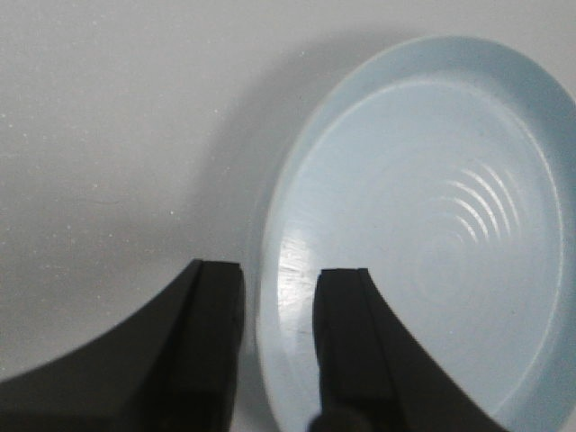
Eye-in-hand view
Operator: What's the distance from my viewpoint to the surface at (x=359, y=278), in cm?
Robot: Approximately 11.0 cm
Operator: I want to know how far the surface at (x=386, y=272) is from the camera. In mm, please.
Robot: Approximately 180 mm
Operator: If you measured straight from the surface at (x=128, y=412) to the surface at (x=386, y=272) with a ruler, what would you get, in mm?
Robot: Approximately 134 mm
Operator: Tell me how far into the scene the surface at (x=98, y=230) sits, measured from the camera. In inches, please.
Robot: Approximately 5.5 in
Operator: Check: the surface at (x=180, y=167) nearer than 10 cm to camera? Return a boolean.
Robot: False
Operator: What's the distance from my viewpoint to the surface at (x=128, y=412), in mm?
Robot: Approximately 61 mm
